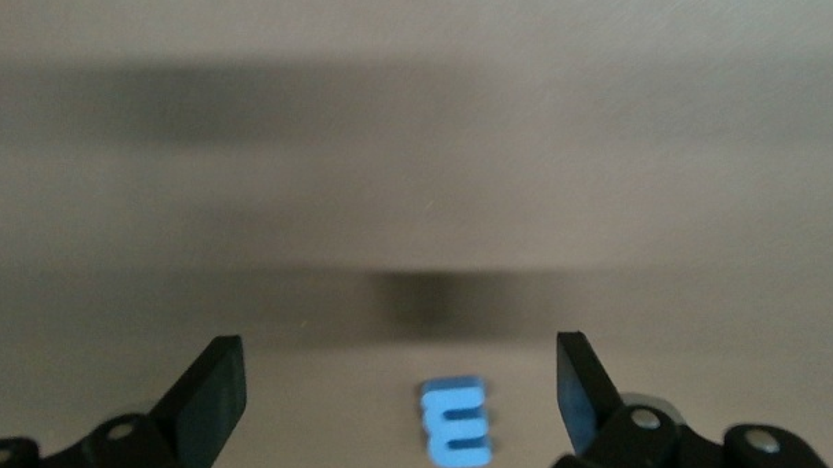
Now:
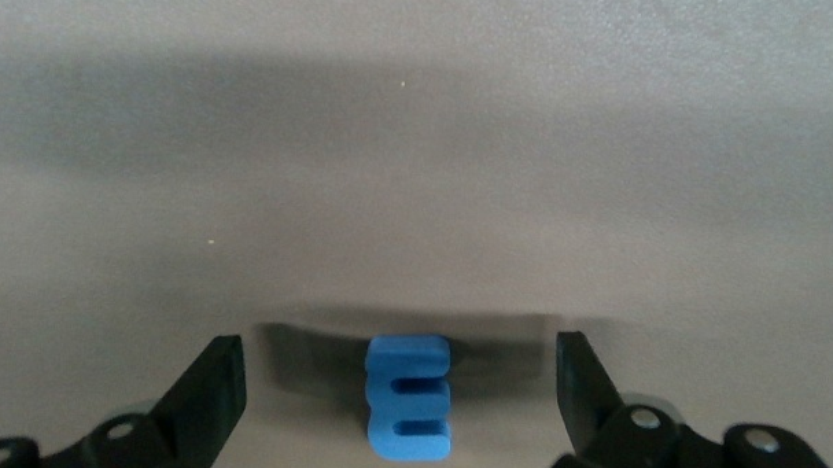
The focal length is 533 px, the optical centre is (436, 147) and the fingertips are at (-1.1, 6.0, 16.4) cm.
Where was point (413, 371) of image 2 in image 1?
[458, 405]
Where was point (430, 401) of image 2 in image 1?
[472, 424]
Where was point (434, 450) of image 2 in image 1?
[478, 458]
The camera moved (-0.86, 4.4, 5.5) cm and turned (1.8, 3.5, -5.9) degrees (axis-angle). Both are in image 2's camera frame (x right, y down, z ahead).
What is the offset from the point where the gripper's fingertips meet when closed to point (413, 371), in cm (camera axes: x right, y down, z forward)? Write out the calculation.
Match in image 1: (458, 405)
Lens distortion: small
Corrected for the turn = (458, 405) rotated by (-1.8, -3.5, 5.9) degrees = (398, 425)
Parallax in y = 425 - 371 = 54 px
Pixels from centre = 425 - 147 = 278 px
Depth = (focal length * move down - pixels from centre * move ahead) / parallax = (533 * 4.4 - 278 * 5.5) / 54 = (2345.2 - 1529) / 54 = 816.2 / 54 = 15.1 cm
Right of the camera = (x - centre x) * depth / focal length = (413 - 436) * 15.1 / 533 = -0.7 cm
Down from the camera = (y - centre y) * depth / focal length = (371 - 147) * 15.1 / 533 = 6.3 cm
Offset = (right, down, depth) - fingertips = (-0.7, 6.3, 15.1) - (-1.1, 6.0, 16.4) = (0.4, 0.3, -1.3) cm
Between the fingers? yes
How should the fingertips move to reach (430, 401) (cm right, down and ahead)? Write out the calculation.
Match in image 1: (472, 424)
Lens distortion: small
Corrected for the turn = (472, 424) rotated by (-1.8, -3.5, 5.9) degrees = (410, 446)
Parallax in y = 446 - 401 = 45 px
Pixels from centre = 446 - 147 = 299 px
Depth = (focal length * move down - pixels from centre * move ahead) / parallax = (533 * 4.4 - 299 * 5.5) / 45 = (2345.2 - 1644.5) / 45 = 700.7 / 45 = 15.6 cm
Right of the camera = (x - centre x) * depth / focal length = (430 - 436) * 15.6 / 533 = -0.2 cm
Down from the camera = (y - centre y) * depth / focal length = (401 - 147) * 15.6 / 533 = 7.4 cm
Offset = (right, down, depth) - fingertips = (-0.2, 7.4, 15.6) - (-1.1, 6.0, 16.4) = (0.9, 1.4, -0.8) cm
Between the fingers? maybe
